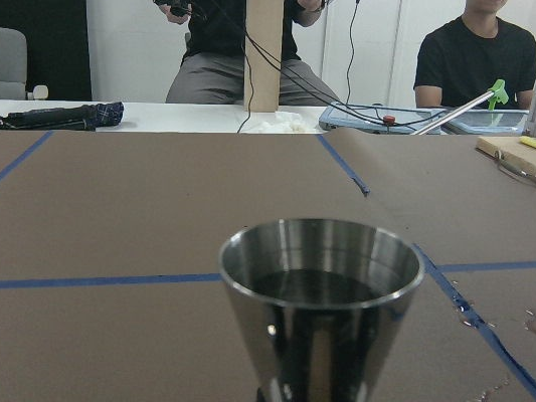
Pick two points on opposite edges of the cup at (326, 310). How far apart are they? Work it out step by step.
Physical size ≈ 5.0 cm
Opposite edges: (233, 310), (406, 310)
Size in pixels = 406 − 233 = 173 px
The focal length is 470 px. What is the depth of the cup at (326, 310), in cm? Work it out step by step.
Depth = focal length × physical size ÷ size in pixels = 470 × 5.0 ÷ 173 = 13.6 cm
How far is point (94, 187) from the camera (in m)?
0.504
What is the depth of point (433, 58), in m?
1.768
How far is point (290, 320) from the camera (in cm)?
12.9
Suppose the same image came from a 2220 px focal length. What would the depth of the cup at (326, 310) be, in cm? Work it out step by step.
Depth = focal length × physical size ÷ size in pixels = 2220 × 5.0 ÷ 173 = 64.2 cm
